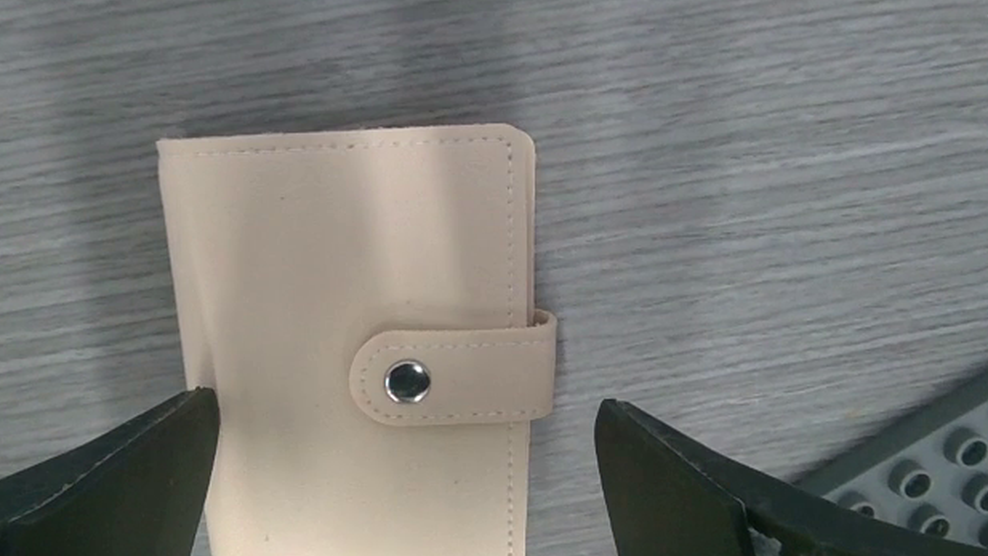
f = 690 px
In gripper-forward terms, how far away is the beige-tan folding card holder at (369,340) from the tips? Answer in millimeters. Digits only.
10
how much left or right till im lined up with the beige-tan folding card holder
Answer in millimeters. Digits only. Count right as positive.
-6
